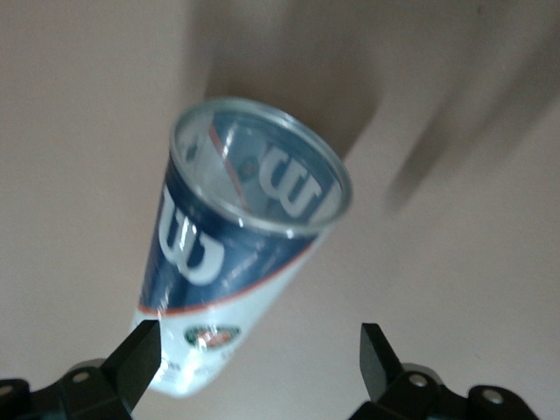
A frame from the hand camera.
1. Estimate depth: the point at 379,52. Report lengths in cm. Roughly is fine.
14
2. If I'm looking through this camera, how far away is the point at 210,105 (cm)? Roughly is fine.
14
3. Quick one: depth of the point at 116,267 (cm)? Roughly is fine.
27
